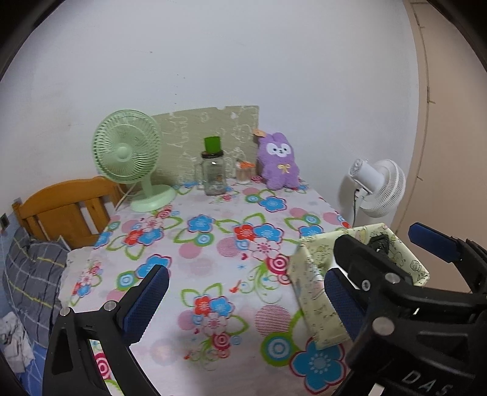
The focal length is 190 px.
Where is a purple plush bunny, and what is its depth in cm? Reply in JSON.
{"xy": [278, 161], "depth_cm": 62.2}
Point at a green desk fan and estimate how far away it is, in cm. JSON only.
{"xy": [127, 152], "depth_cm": 39.9}
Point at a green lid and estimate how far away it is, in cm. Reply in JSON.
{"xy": [213, 145], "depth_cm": 54.5}
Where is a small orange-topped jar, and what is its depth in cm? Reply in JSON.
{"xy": [244, 171], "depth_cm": 66.1}
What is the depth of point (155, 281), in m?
0.094
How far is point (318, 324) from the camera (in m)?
0.197
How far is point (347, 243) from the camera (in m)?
0.091
